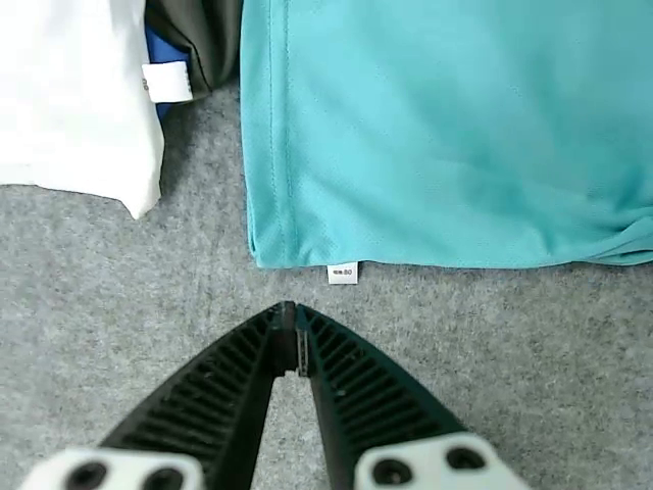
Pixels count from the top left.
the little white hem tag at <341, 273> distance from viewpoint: 220 millimeters
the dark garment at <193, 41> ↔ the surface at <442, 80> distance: 104 millimeters
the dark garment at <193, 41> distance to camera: 182 millimeters
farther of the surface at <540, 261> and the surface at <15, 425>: The surface at <15, 425>
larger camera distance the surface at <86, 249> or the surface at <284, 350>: The surface at <86, 249>
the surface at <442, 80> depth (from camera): 199 millimeters
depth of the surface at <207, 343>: 232 millimeters
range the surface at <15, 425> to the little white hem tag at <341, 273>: 194 millimeters
